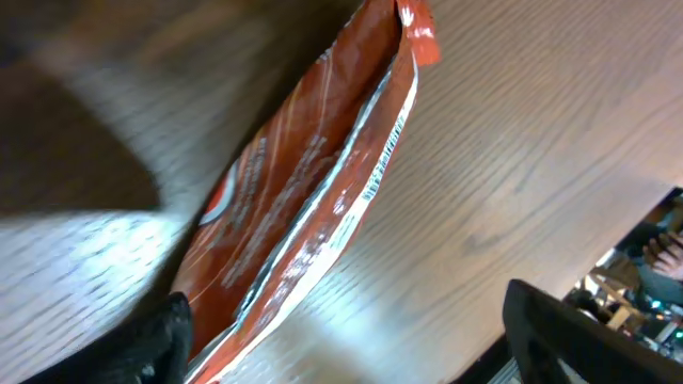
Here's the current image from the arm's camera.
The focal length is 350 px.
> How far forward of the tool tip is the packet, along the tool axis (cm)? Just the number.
2.7
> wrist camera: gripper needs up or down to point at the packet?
up
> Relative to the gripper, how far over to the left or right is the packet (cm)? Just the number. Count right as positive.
-1.5
